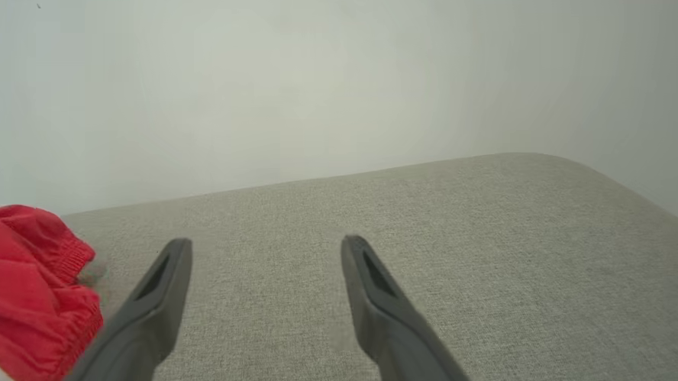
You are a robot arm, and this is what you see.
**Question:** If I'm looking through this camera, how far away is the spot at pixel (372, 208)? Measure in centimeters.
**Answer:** It's roughly 35.5 centimeters from the lens.

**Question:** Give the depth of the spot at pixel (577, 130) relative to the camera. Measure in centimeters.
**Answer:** Depth: 61.8 centimeters.

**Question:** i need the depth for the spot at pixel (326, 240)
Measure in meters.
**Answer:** Depth: 0.305 meters.

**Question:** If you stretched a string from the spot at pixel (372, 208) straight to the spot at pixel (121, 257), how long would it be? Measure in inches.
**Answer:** Best guess: 9.0 inches.

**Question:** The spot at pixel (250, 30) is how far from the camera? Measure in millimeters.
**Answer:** Close to 521 millimeters.

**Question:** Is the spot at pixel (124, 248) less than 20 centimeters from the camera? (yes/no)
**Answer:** No

